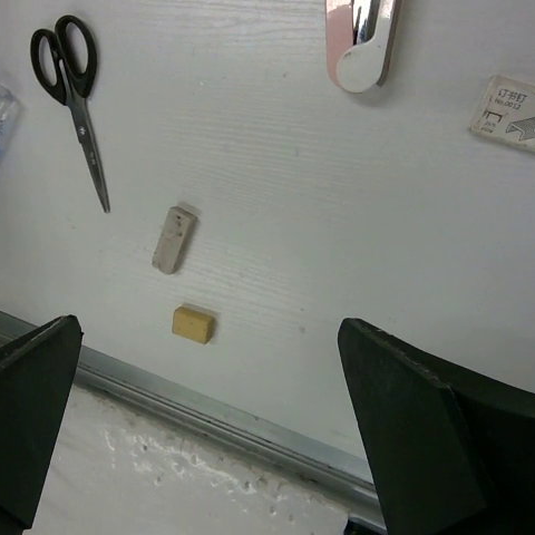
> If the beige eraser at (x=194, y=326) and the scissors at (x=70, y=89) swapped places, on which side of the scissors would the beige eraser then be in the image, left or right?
left
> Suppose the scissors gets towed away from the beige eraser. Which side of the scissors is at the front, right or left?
left
